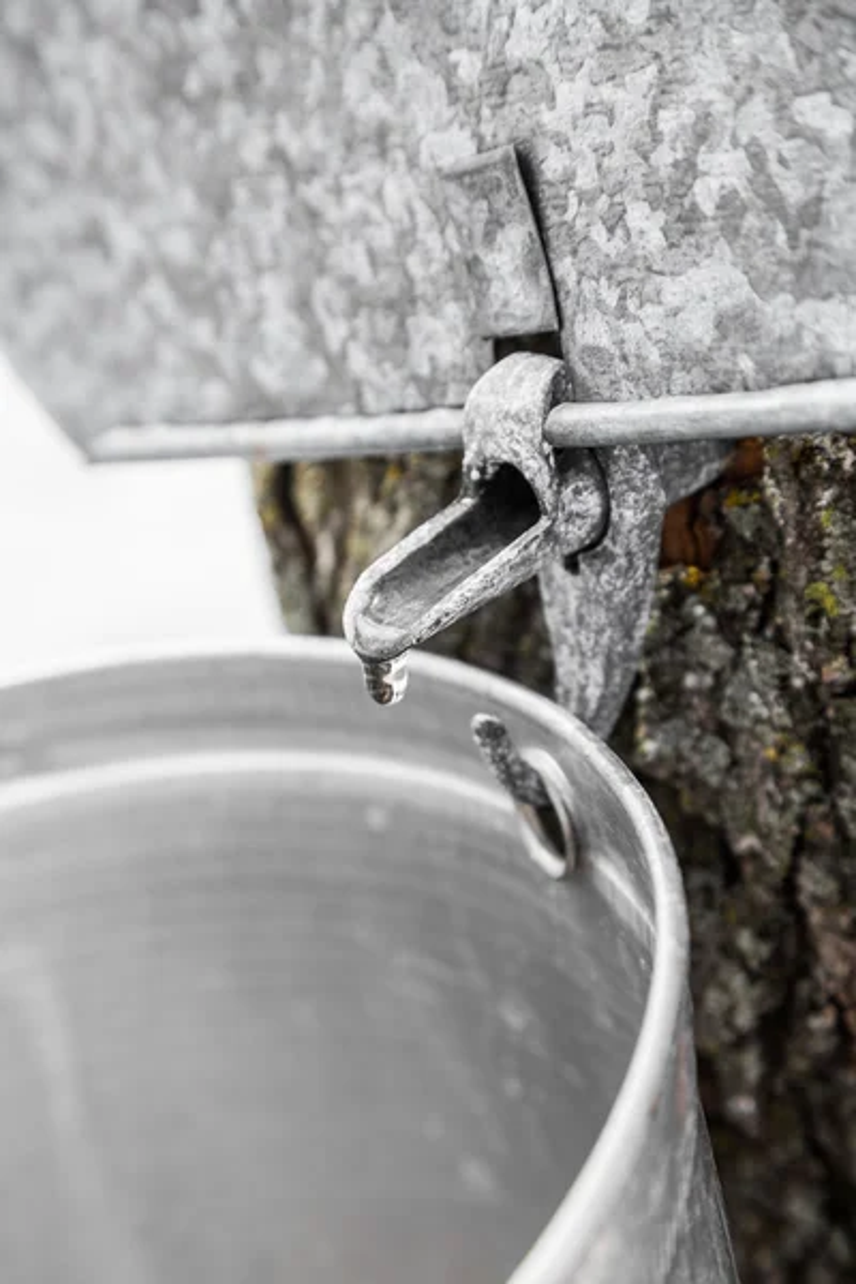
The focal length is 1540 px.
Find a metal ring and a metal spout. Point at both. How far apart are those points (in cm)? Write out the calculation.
Metal ring: at (561, 812), depth ≈ 30.3 cm
Metal spout: at (467, 561), depth ≈ 29.4 cm
Gap in the image plane ≈ 5.2 cm
Depth gap = 30.3 − 29.4 = 0.9 cm
Total distance = √(gap in the image plane² + depth gap²) = √(5.2² + 0.9²) = 5.3 cm
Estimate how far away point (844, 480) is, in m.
0.316
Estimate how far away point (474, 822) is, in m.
0.351
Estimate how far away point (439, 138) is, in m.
0.313
